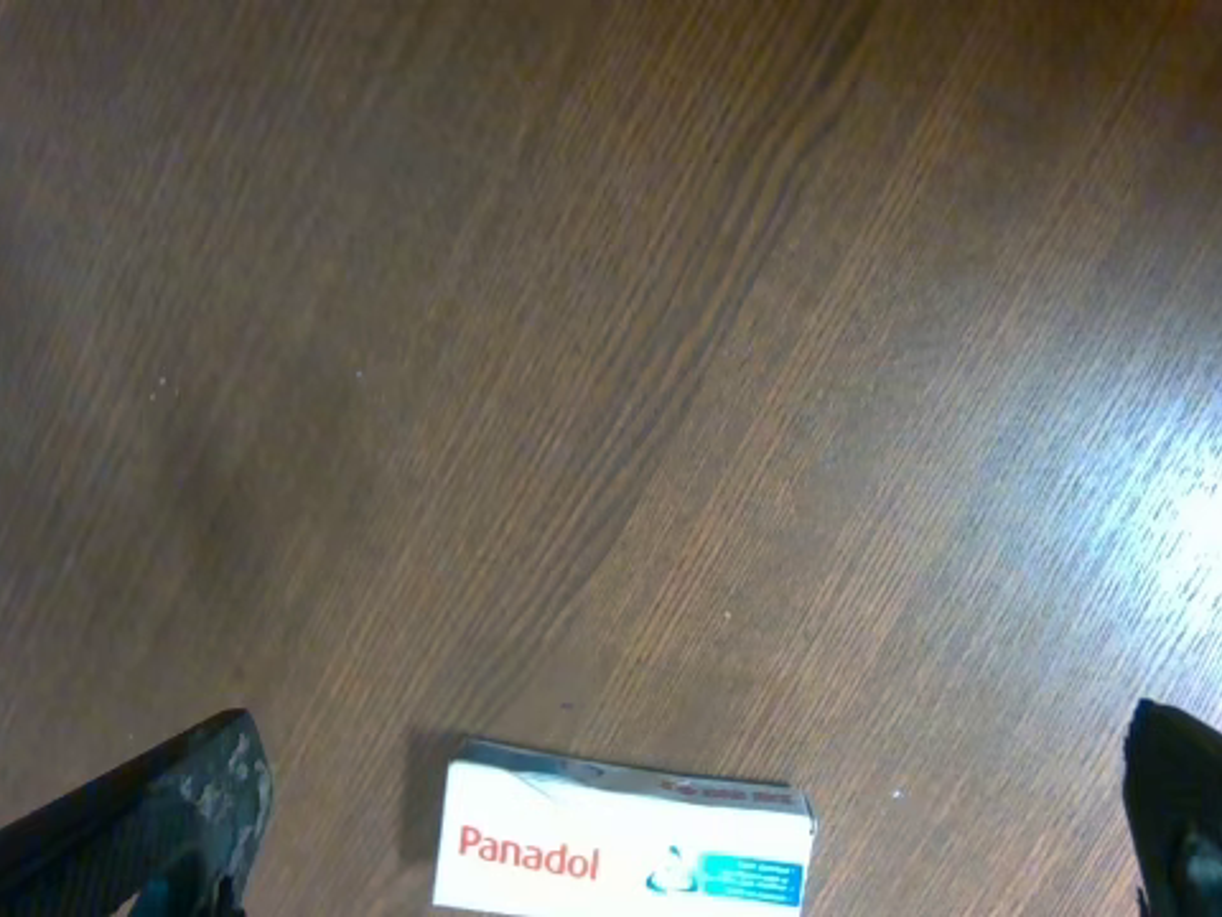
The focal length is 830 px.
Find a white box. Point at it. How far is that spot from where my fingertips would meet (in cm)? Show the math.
Where the fingertips would meet: at (662, 759), depth ≈ 9.5 cm
White box: at (579, 839), depth ≈ 26.9 cm
Ahead = object depth − fingertip depth = 26.9 − 9.5 = 17.4 cm
Right of the fingertips ≈ -2.8 cm
Down from the fingertips ≈ 9.0 cm
Straight-line distance = √(ahead² + right² + down²) = √(17.4² + (-2.8)² + 9.0²) = 19.8 cm
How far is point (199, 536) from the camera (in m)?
0.30
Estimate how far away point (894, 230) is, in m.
0.28
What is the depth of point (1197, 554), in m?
0.29
